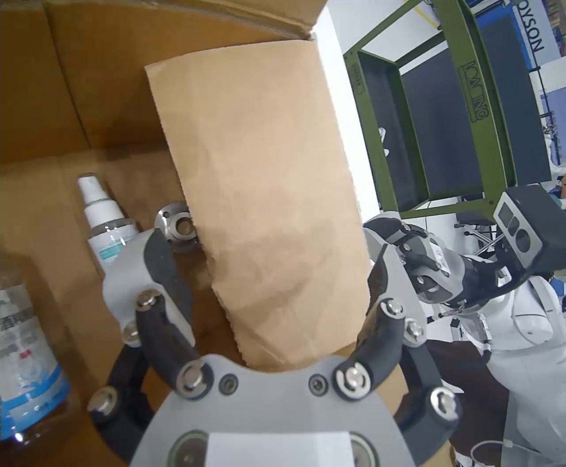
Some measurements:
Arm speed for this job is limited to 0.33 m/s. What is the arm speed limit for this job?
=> The arm speed limit is 0.33 m/s.
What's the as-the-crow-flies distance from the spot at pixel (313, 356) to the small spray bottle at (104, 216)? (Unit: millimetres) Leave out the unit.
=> 205
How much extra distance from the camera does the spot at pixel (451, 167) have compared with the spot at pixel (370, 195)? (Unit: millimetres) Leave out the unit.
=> 578
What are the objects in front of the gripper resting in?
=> An open cardboard box
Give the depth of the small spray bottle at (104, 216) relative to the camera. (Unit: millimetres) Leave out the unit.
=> 174
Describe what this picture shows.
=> A robot gripper reaches over a cardboard box holding a flat piece of brown paper, two bottles and a small round metal part, with a green frame and another robot arm in the background.
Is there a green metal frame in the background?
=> Yes, a green metal frame stands in the background.
